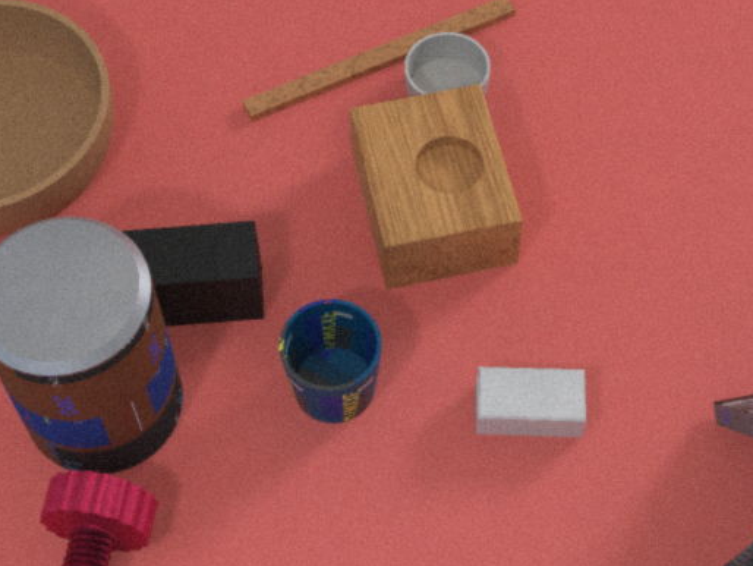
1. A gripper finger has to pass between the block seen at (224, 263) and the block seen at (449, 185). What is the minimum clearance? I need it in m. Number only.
0.056
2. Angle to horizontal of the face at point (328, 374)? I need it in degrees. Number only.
0
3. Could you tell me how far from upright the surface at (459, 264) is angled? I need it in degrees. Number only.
0
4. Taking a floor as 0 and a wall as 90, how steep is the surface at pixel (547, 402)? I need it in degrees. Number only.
0
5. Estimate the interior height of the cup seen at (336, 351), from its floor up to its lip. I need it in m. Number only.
0.037
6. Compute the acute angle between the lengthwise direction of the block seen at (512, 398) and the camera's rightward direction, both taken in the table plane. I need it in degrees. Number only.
2
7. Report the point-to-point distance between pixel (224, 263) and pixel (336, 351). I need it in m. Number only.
0.067
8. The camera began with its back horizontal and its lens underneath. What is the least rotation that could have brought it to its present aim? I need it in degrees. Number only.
30
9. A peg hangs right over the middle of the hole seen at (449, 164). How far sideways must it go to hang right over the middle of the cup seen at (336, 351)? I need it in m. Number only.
0.111
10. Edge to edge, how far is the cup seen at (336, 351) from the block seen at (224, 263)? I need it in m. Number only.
0.027
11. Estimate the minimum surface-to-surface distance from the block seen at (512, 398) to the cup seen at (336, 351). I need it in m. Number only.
0.045
